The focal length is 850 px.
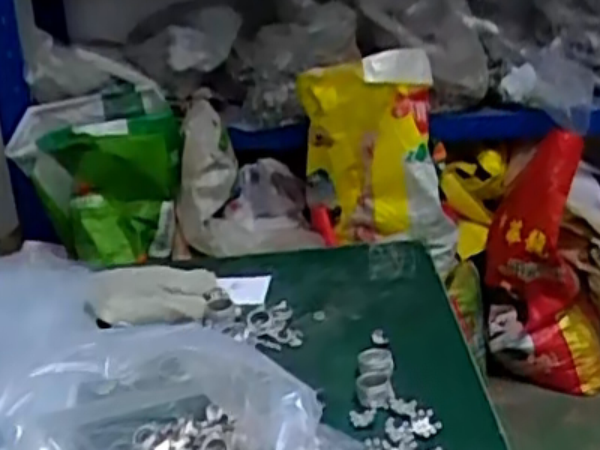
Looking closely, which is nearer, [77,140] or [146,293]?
[146,293]

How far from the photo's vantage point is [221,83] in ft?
6.749

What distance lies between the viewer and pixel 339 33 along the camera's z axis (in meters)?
1.820

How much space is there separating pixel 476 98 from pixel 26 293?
132.6 centimetres

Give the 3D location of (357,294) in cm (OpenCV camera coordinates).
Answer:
(5.6, 6.8, 82.4)

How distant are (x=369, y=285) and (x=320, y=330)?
0.267 ft

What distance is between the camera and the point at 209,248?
1843mm

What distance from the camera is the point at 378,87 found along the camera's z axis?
158.3 centimetres

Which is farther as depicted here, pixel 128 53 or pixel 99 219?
pixel 128 53

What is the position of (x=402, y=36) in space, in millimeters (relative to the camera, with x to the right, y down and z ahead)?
(203, -373, 1668)

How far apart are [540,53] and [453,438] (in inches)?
59.40

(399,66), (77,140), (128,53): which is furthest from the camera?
(128,53)

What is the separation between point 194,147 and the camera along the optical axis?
1.721m

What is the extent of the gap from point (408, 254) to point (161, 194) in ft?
3.549

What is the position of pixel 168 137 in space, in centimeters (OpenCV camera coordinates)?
(-29.1, -19.5, 188.5)

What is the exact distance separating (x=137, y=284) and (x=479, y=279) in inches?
46.61

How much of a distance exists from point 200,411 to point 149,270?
22.3cm

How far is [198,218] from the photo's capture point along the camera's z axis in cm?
172.5

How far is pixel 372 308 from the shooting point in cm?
81.2

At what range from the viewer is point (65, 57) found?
1923mm

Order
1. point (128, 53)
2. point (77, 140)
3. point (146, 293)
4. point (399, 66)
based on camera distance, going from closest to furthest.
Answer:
1. point (146, 293)
2. point (399, 66)
3. point (77, 140)
4. point (128, 53)

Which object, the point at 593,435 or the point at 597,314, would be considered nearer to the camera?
the point at 593,435

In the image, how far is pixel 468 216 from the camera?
1.953 metres
